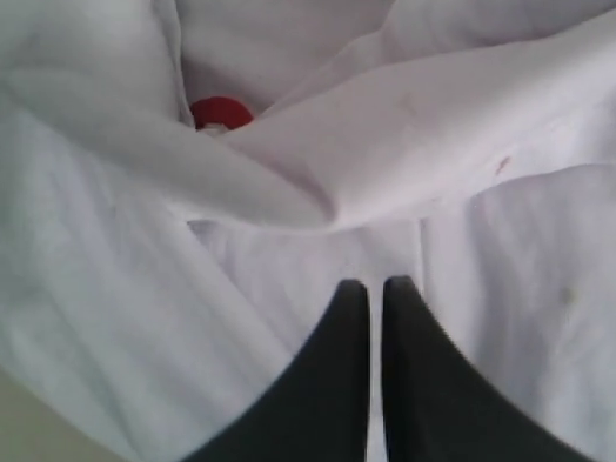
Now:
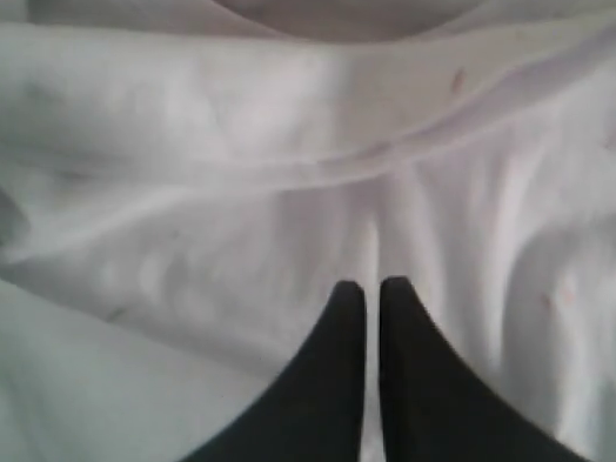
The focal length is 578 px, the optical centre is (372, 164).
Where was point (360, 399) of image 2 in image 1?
on the gripper
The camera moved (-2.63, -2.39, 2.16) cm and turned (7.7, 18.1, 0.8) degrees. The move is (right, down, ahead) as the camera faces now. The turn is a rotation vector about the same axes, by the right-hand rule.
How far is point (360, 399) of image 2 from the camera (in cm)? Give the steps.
Same point in image 1: it moves with the camera, so can't triangulate
Depth: about 7.8 cm
